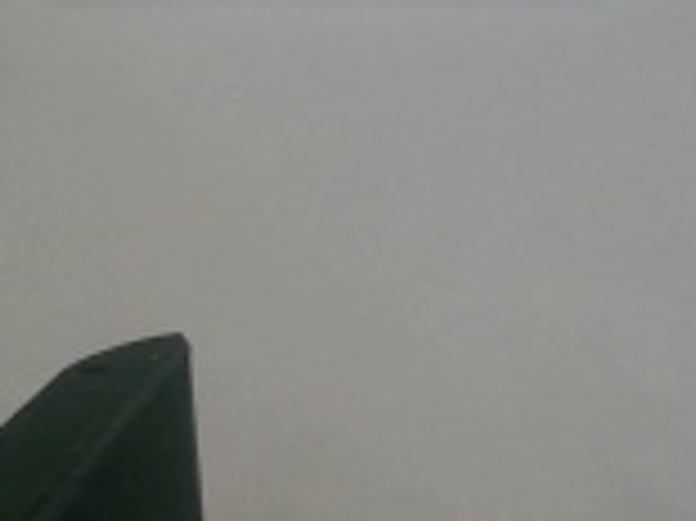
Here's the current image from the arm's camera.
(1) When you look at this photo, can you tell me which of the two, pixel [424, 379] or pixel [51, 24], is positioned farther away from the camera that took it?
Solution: Pixel [51, 24].
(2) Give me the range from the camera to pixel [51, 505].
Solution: ~7.0cm.
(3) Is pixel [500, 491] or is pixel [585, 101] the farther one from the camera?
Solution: Pixel [585, 101].
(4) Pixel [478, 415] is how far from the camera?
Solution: ~21.4cm.
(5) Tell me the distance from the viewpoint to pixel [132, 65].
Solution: ~32.6cm.
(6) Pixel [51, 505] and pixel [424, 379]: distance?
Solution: ~15.7cm.
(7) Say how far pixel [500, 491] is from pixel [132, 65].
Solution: ~19.7cm.
